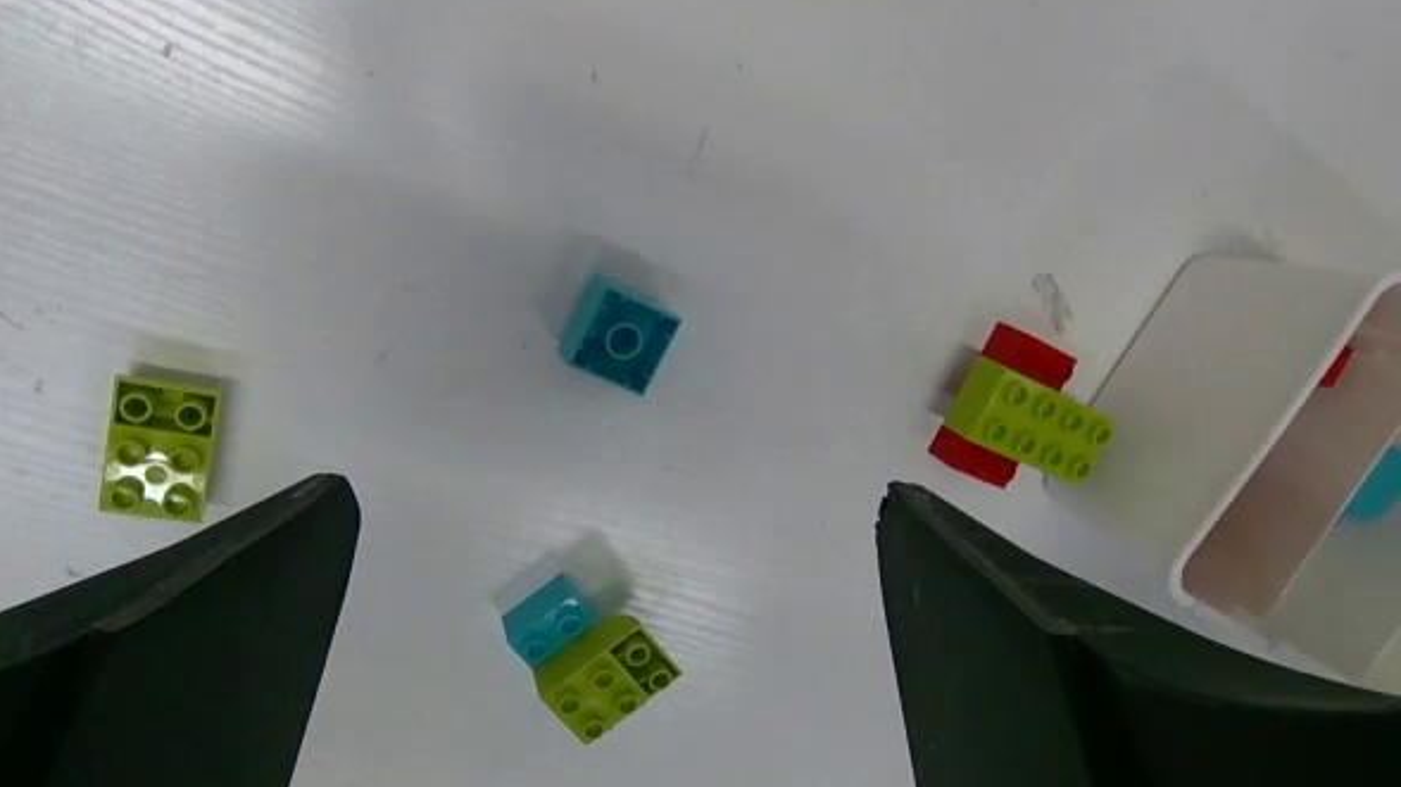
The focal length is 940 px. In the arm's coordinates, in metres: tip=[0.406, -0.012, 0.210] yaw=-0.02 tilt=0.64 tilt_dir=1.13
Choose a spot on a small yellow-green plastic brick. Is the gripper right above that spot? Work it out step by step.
Small yellow-green plastic brick: pixel (1007, 412)
Spot straight below the gripper: (462, 284)
Error right in the image ≈ 0.203 m
Error up in the image ≈ -0.053 m
Image right, in the arm's axes = (cos(yaw), sin(yaw)) = (cos(-0.02), sin(-0.02)) = (1.000, -0.020)
Image up, in the arm's axes = (-sin(yaw), cos(yaw)) = (0.020, 1.000)
Move = error right * image right + error up * image up = 0.203 * (1.000, -0.020) + (-0.053) * (0.020, 1.000) = (0.202, -0.057) m
Goal = tip + move = (0.406, -0.012) + (0.202, -0.057) = (0.608, -0.069) m
Length of the move = sqrt(0.202^2 + (-0.057)^2) = 0.210 m
Lined up (within 0.02 m)? 0.210 >= 0.02, so no
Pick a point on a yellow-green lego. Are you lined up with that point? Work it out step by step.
Yellow-green lego: pixel (610, 671)
Spot straight below the gripper: (462, 284)
Error right in the image ≈ 0.043 m
Error up in the image ≈ -0.142 m
Image right, in the arm's axes = (cos(yaw), sin(yaw)) = (cos(-0.02), sin(-0.02)) = (1.000, -0.020)
Image up, in the arm's axes = (-sin(yaw), cos(yaw)) = (0.020, 1.000)
Move = error right * image right + error up * image up = 0.043 * (1.000, -0.020) + (-0.142) * (0.020, 1.000) = (0.040, -0.143) m
Goal = tip + move = (0.406, -0.012) + (0.040, -0.143) = (0.446, -0.155) m
Length of the move = sqrt(0.040^2 + (-0.143)^2) = 0.148 m
Lined up (within 0.02 m)? 0.148 >= 0.02, so no
